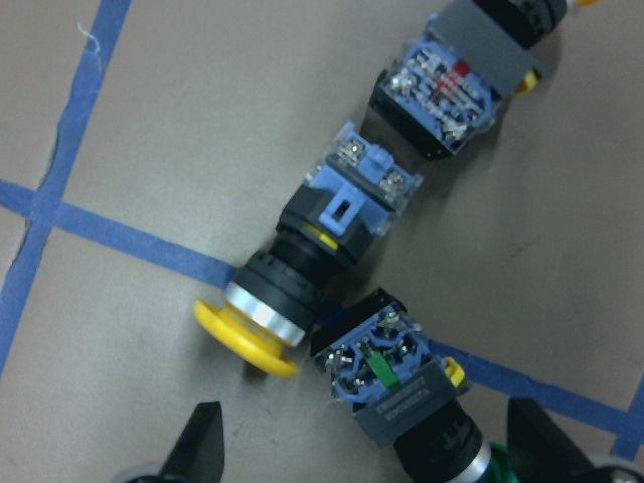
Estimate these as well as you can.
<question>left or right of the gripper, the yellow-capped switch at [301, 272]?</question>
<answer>left</answer>
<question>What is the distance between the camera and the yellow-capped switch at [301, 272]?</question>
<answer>139 millimeters</answer>
